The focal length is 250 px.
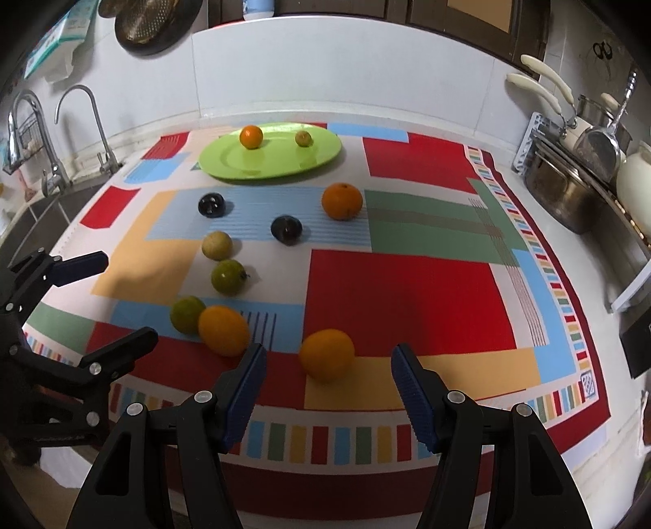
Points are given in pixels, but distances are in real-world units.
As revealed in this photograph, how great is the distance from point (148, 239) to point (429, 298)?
29.8 cm

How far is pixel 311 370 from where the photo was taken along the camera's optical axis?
14.4cm

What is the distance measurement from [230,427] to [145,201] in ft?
1.152

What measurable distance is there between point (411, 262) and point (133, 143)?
663mm

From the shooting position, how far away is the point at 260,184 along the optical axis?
11.49 inches

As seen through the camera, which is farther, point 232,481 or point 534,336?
point 534,336

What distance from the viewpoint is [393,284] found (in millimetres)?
207

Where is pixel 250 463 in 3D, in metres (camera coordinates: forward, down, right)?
(0.117, 0.112, -0.048)

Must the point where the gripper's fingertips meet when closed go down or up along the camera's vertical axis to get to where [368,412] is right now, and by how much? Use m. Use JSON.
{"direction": "down", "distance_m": 0.048}

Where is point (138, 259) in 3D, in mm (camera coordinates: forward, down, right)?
(209, -22, -203)

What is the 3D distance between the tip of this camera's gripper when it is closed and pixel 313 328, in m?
0.051

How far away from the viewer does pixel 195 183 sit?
0.977ft

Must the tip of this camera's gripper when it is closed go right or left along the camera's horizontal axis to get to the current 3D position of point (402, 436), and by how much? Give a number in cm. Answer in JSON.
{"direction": "right", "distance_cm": 4.6}

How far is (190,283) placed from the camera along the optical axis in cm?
19.6

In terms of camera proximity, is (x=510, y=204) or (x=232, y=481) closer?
(x=232, y=481)

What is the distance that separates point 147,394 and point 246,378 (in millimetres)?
119

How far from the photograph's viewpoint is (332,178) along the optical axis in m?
0.307

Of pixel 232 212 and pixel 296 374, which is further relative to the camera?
pixel 232 212

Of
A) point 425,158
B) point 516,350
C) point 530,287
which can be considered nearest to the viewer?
point 516,350

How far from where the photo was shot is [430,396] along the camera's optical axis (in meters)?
0.076

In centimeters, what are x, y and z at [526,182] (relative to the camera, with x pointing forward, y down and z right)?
(38.9, -21.1, 43.1)

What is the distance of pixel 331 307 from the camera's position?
0.190 metres

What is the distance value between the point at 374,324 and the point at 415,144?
38.3 cm

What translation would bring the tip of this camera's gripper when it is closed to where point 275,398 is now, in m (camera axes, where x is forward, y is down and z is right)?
(0.017, 0.040, -0.036)

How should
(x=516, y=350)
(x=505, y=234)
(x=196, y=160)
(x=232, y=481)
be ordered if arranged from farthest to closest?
(x=196, y=160) → (x=505, y=234) → (x=516, y=350) → (x=232, y=481)

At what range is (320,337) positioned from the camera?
0.148 metres

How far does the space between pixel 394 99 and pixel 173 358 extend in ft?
1.719
